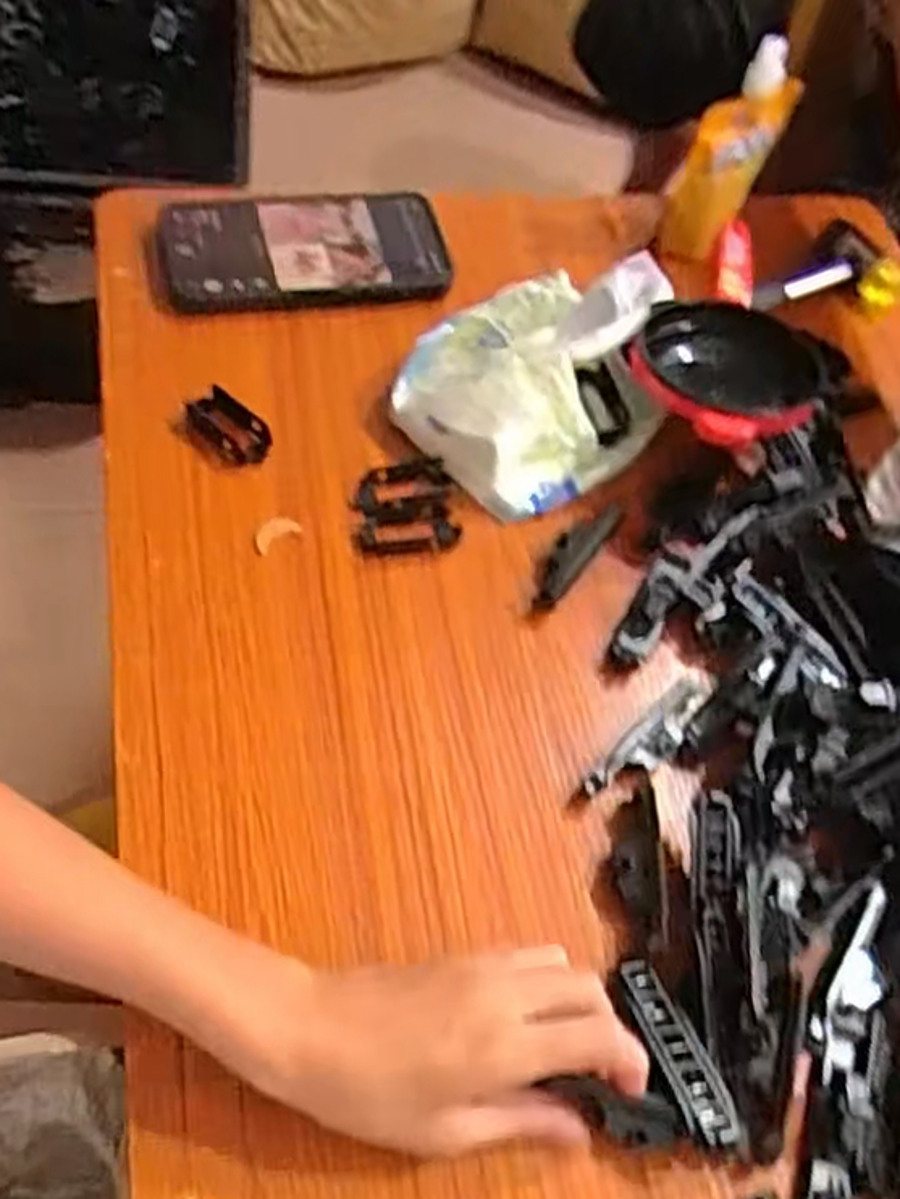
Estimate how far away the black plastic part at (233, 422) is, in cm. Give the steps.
Opposite edges: (185, 403), (264, 462)
Physical size across the view ~ 5.0 cm
Size in pixels = sqrt((264 - 185)**2 + (462 - 403)**2) = 99 px
Focal length ~ 1110 px
Depth = focal length * physical size / size in pixels = 1110 * 5.0 / 99 = 56.1 cm
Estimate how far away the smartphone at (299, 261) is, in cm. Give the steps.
Opposite edges: (149, 259), (445, 242)
Physical size across the view ~ 16.9 cm
Size in pixels = sqrt((445 - 149)**2 + (259 - 242)**2) = 296 px
Depth = focal length * physical size / size in pixels = 1110 * 16.9 / 296 = 63.4 cm
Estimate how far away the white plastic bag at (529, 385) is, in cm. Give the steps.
Opposite edges: (394, 429), (671, 286)
Physical size across the view ~ 15.5 cm
Size in pixels = sqrt((671 - 394)**2 + (429 - 286)**2) = 312 px
Depth = focal length * physical size / size in pixels = 1110 * 15.5 / 312 = 55.1 cm
